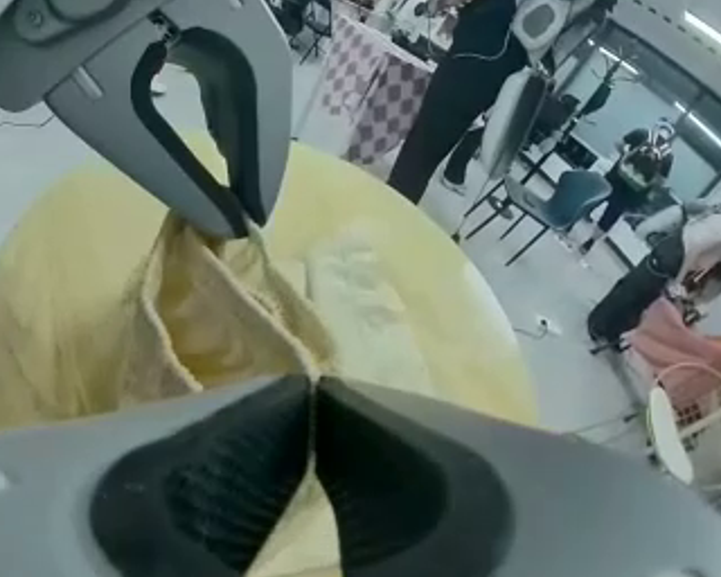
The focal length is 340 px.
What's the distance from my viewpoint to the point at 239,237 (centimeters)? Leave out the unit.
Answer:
14.3
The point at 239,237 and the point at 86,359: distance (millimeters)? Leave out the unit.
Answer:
176
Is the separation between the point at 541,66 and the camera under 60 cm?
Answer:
No.
